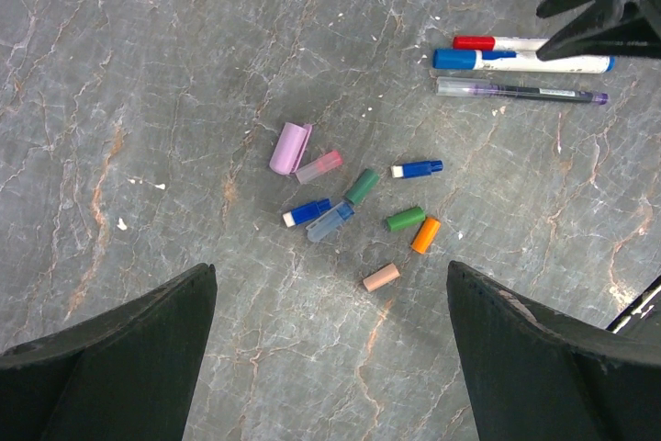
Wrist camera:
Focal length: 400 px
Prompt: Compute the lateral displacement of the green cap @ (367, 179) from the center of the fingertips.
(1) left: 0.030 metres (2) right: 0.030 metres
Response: (2) right: 0.030 metres

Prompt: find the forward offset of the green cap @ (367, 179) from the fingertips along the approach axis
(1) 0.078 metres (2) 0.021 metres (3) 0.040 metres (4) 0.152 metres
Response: (4) 0.152 metres

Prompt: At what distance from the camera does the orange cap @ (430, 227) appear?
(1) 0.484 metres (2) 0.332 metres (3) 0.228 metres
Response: (2) 0.332 metres

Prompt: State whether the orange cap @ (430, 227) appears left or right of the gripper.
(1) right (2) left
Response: (1) right

